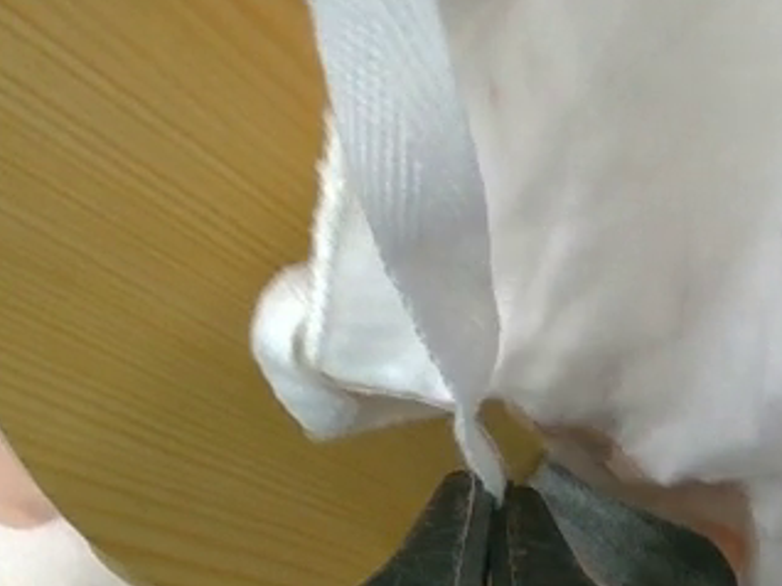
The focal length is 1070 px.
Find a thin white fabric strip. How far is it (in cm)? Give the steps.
Pixel: (406, 146)
Endpoints: (366, 222), (482, 198)
Span in the image = √((482 - 366)² + (222 - 198)²) = 118 px
Physical span ≈ 1.0 cm
Depth = focal length · physical span / span in the image = 1070 · 1.0 / 118 = 9.1 cm
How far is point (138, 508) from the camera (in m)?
0.157
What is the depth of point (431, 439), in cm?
19.3
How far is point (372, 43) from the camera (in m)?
0.085
